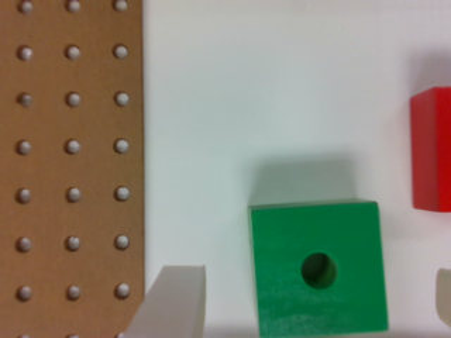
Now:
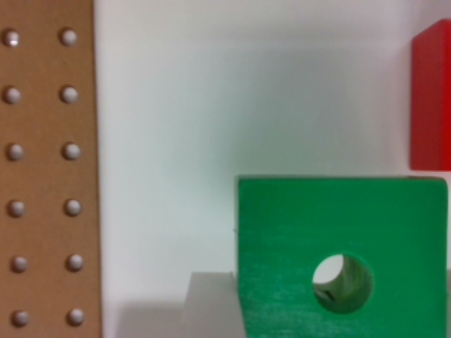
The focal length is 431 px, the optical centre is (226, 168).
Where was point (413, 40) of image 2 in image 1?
[411, 99]
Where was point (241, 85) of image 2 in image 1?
[266, 139]
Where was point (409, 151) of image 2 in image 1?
[411, 193]
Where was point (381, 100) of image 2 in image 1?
[386, 150]
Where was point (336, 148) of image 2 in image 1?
[348, 191]
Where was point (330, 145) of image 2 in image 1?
[343, 189]
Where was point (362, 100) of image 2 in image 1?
[370, 150]
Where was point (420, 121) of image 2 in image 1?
[420, 169]
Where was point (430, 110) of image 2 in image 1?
[428, 160]
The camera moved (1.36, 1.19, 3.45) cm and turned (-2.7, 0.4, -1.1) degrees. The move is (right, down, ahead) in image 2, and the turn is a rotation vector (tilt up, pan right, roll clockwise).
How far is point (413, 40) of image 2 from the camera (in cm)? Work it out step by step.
In image 1: (411, 99)
Lens distortion: small
Corrected for the turn = (411, 99) rotated by (2.7, -0.4, 1.1) degrees = (410, 82)
Shift in y = 82 - 40 = 42 px
Pixels from centre = 82 - 168 = -86 px
Depth = (focal length * move down - pixels from centre * move ahead) / shift = (431 * 1.19 - (-86) * 3.45) / 42 = (512.89 - (-296.7)) / 42 = 809.59 / 42 = 19.3 cm
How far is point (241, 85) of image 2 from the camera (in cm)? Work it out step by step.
In image 1: (266, 139)
Lens distortion: small
Corrected for the turn = (266, 139) rotated by (2.7, -0.4, 1.1) degrees = (264, 119)
Shift in y = 119 - 85 = 34 px
Pixels from centre = 119 - 168 = -49 px
Depth = (focal length * move down - pixels from centre * move ahead) / shift = (431 * 1.19 - (-49) * 3.45) / 34 = (512.89 - (-169.05)) / 34 = 681.94 / 34 = 20.1 cm
